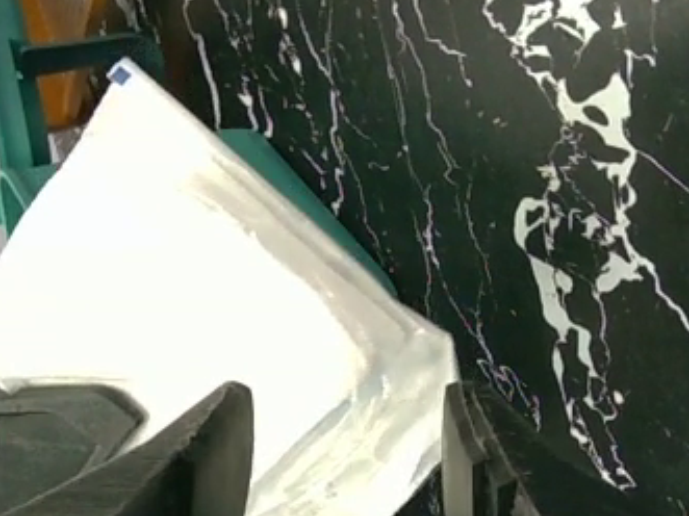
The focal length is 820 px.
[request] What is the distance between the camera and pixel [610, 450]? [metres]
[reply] 0.28
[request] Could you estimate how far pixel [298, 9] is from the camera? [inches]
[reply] 14
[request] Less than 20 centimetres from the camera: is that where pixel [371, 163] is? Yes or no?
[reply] No
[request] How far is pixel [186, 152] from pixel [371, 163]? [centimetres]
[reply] 19
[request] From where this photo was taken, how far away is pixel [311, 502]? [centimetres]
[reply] 19
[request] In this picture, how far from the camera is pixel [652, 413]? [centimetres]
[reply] 26
